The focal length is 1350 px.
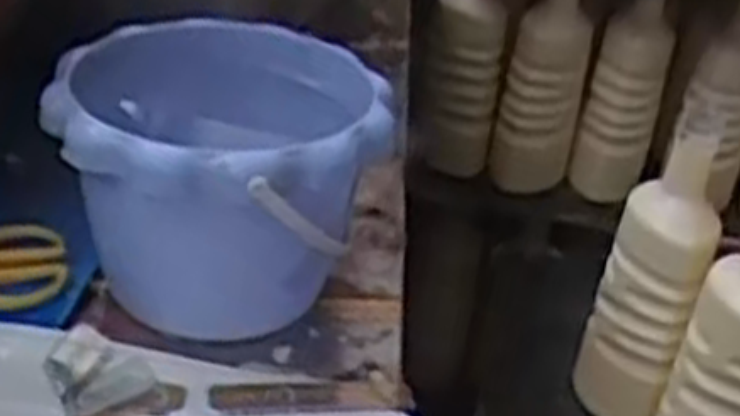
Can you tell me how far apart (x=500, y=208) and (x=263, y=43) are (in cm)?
73.3

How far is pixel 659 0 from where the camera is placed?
4.464 ft

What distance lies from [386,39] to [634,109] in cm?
56.0

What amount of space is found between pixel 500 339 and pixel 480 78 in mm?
326

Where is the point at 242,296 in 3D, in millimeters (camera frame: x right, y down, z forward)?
(-59, 42, 632)

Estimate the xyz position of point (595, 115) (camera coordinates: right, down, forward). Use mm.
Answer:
(245, -100, 1472)

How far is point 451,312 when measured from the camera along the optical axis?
1.516 metres

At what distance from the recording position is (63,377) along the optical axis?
1.961 feet

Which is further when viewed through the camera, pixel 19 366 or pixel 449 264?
pixel 449 264

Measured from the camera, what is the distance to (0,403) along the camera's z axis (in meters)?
0.582

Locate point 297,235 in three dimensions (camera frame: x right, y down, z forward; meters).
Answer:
(-0.032, 0.012, 0.588)

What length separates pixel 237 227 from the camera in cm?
58.5

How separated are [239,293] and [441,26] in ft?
2.528

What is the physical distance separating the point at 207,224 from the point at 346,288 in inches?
4.80

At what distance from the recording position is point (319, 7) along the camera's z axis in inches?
38.46

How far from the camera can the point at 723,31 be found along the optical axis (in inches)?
55.23

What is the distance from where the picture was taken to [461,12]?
4.346 ft

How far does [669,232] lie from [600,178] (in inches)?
23.59

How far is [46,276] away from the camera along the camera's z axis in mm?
644

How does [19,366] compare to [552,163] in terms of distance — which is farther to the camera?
[552,163]
